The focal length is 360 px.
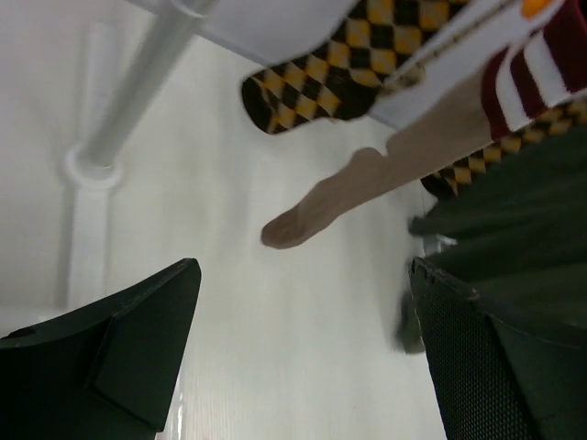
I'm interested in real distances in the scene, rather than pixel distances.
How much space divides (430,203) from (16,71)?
718 millimetres

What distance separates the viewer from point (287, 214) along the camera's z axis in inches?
13.33

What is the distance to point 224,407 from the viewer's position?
1.269 feet

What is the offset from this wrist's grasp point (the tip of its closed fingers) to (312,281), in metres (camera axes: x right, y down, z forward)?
(0.019, 0.069, 0.368)

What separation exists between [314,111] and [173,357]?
0.49 metres

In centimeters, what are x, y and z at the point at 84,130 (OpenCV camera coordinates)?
(-22.3, -9.4, 37.1)

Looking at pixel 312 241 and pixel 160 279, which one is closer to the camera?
pixel 160 279

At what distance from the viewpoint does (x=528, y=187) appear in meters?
0.58

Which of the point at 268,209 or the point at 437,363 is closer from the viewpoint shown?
the point at 437,363

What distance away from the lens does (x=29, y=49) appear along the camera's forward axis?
0.38 meters

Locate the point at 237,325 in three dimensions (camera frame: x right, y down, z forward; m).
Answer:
(-0.073, 0.125, 0.426)

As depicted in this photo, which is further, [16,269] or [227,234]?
[227,234]

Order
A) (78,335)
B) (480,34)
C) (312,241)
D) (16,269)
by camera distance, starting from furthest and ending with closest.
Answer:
(480,34) > (312,241) > (16,269) > (78,335)

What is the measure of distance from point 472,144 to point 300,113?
1.207 feet

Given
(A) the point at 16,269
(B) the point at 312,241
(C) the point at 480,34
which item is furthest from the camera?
(C) the point at 480,34

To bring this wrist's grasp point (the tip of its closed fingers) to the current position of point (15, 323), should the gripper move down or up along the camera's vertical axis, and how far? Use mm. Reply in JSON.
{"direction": "down", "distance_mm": 67}

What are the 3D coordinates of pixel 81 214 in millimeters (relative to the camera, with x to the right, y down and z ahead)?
(-210, -6, 343)

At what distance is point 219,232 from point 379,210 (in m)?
0.33

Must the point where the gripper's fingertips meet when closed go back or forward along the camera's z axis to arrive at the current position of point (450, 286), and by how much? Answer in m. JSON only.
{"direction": "back", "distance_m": 0.040}

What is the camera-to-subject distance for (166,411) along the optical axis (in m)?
0.12

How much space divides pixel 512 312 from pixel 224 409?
373 mm

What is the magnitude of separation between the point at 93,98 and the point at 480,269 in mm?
581

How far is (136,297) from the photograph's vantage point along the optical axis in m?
0.10

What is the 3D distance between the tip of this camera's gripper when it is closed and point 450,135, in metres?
0.15

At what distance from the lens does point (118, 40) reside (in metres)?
0.45

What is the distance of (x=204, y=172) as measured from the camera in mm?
465

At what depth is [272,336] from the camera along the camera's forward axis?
45.1 centimetres
